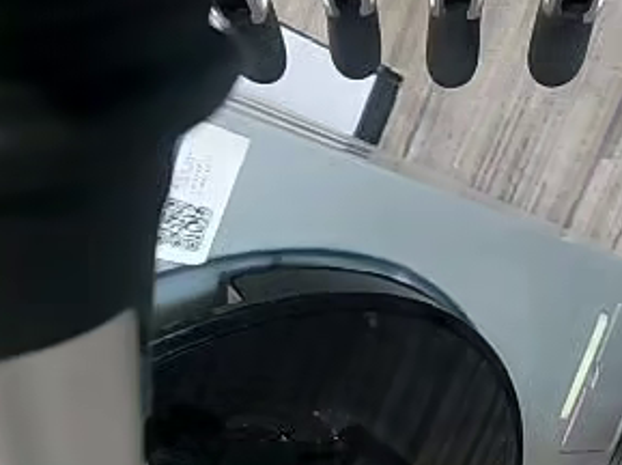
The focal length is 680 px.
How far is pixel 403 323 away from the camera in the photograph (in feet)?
1.145

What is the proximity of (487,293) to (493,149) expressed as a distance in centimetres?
52.0

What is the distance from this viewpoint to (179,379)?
0.299 meters

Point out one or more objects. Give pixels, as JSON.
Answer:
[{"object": "label", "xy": [199, 203]}]

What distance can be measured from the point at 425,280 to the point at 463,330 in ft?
0.118

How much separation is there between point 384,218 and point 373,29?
18.9 centimetres

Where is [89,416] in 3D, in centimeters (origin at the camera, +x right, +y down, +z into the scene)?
(-2.2, 1.9, 7.3)

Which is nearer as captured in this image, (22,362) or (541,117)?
(22,362)

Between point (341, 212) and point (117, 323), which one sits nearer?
point (117, 323)

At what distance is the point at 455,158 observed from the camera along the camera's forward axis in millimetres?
958

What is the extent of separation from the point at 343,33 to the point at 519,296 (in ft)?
1.027

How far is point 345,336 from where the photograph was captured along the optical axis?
13.18 inches

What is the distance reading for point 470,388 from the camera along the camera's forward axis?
0.398 metres

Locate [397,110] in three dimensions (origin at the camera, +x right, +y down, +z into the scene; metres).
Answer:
(0.140, -0.197, 1.088)

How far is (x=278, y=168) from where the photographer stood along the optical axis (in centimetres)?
31.4

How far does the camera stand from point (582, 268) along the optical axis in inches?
18.45

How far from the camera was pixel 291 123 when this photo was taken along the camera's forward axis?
319 millimetres

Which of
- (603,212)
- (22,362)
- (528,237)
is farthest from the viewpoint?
(603,212)
